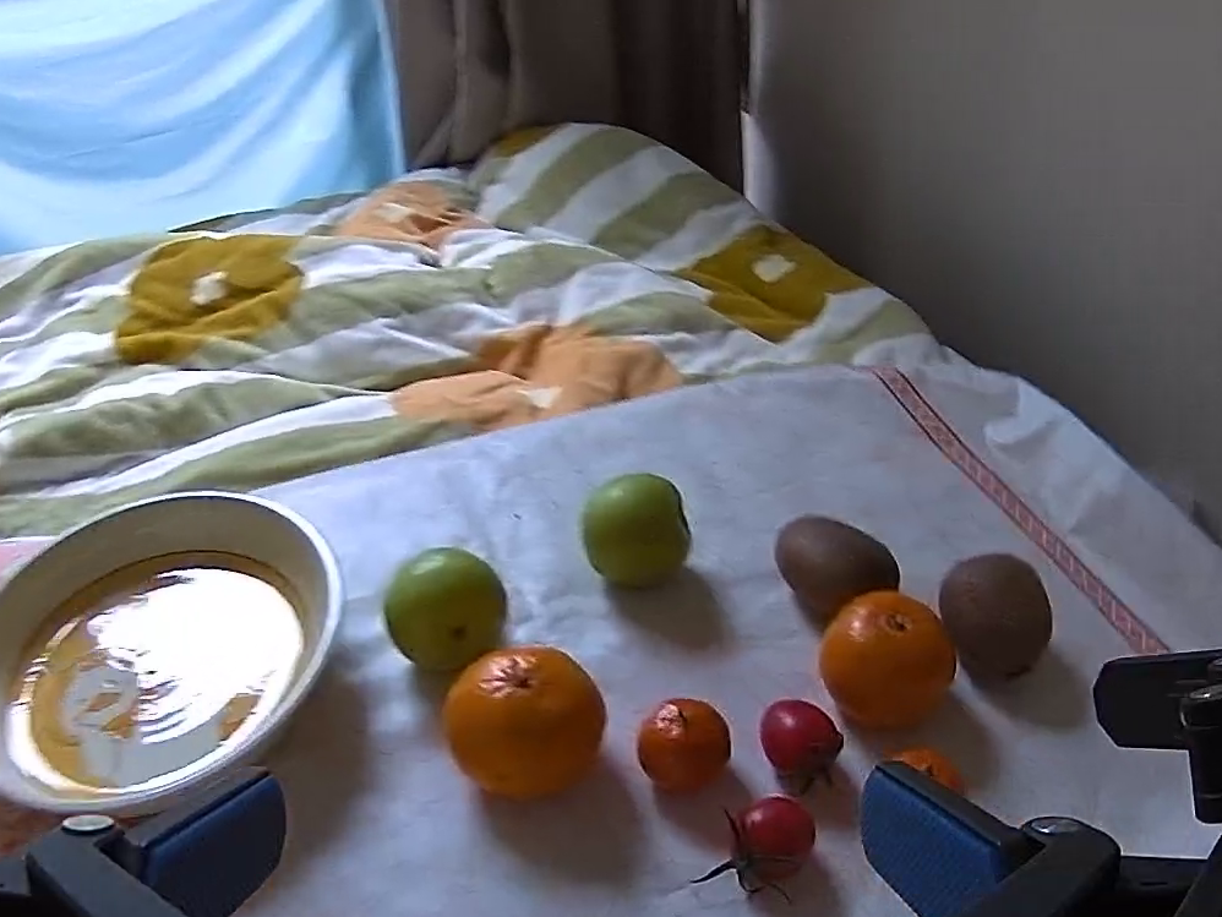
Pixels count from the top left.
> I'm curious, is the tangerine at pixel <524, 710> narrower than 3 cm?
No.
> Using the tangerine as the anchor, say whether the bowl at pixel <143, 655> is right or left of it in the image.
left
